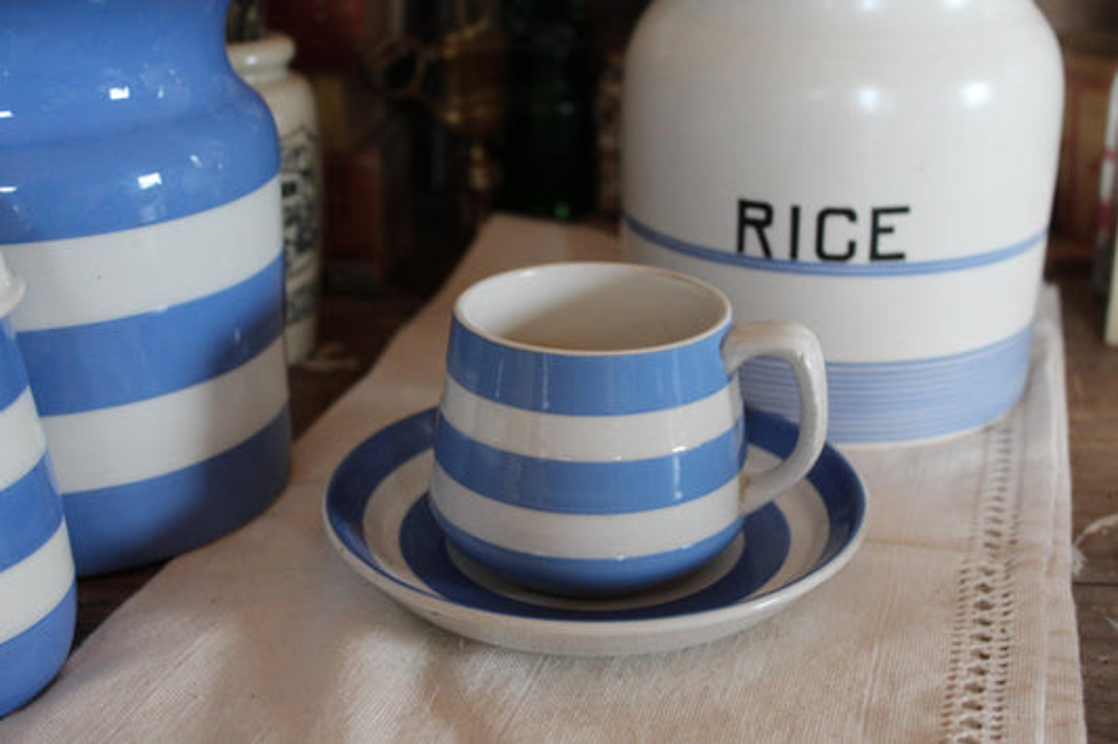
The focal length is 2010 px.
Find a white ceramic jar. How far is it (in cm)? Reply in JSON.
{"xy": [292, 179], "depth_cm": 75.1}
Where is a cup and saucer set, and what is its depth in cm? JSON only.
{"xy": [600, 472], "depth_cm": 54.6}
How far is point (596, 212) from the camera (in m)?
0.960
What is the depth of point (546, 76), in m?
0.911
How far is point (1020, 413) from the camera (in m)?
0.714
